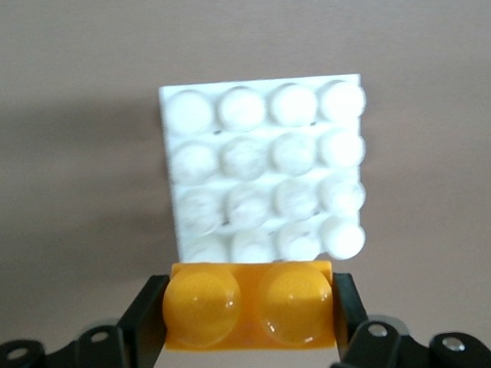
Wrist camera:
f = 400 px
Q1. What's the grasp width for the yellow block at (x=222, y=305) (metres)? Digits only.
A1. 0.029

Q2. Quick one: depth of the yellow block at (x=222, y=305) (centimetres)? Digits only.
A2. 13.8

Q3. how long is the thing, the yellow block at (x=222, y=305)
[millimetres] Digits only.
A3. 59

